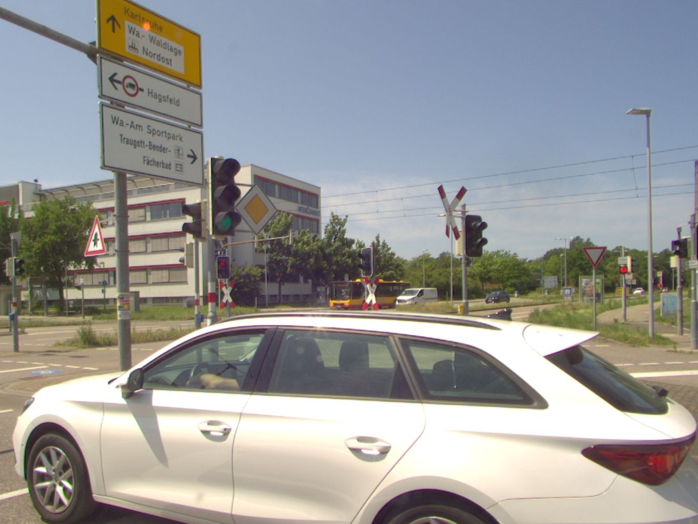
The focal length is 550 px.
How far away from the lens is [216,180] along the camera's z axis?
8132 millimetres

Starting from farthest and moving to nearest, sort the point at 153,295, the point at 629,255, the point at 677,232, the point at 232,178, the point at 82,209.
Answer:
the point at 153,295 → the point at 82,209 → the point at 629,255 → the point at 677,232 → the point at 232,178

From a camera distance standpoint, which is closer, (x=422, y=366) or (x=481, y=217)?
(x=422, y=366)

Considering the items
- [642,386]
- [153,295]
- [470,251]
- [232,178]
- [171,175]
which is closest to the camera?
[642,386]

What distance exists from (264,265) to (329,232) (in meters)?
9.88

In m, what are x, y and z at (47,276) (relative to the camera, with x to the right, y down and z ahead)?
(-27.33, 1.16, 47.43)

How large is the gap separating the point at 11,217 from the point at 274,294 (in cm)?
3118

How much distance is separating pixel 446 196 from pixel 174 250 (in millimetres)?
46580

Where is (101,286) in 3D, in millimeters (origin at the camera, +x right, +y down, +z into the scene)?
(-27374, 2575, 58709)

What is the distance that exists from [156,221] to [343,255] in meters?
21.4

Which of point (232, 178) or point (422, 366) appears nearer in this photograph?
point (422, 366)

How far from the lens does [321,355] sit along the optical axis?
3.18m

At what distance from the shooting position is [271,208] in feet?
29.6

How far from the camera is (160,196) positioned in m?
56.3

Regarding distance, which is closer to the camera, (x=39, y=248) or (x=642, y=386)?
(x=642, y=386)

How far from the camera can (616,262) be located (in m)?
29.7

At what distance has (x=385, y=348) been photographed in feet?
9.90

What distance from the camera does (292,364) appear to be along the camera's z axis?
308 cm

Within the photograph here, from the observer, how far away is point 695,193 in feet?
95.1

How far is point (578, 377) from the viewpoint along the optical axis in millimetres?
2552

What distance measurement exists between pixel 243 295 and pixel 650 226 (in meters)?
40.4

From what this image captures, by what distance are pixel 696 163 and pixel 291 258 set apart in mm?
34826

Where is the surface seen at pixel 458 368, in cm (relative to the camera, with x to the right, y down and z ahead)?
(54, 52, 286)
